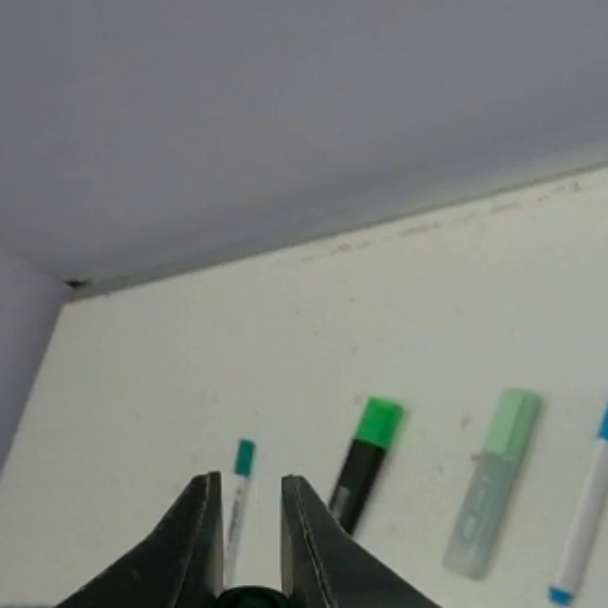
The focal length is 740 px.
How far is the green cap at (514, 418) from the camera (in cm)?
45.7
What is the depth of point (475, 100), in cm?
50.4
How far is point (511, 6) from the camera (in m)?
0.432
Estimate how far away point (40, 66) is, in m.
0.578
